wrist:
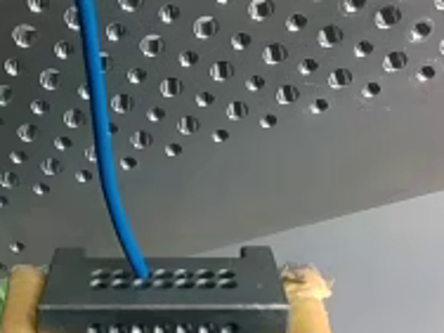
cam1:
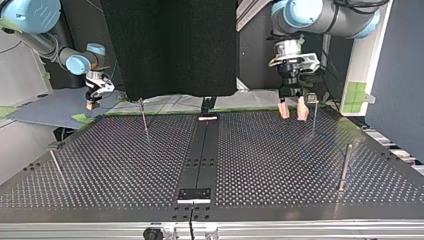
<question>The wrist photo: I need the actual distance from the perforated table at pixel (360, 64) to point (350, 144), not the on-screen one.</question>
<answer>0.040 meters</answer>
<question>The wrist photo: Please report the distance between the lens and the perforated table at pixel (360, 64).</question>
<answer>0.271 meters</answer>
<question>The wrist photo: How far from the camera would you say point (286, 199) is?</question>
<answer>0.318 meters</answer>
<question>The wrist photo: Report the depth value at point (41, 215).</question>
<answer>0.309 meters</answer>
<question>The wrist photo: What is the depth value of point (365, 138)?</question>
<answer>0.297 meters</answer>
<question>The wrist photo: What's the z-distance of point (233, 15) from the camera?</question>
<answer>0.250 meters</answer>
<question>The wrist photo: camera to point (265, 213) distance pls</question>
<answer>0.323 meters</answer>
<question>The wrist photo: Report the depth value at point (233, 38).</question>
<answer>0.257 meters</answer>
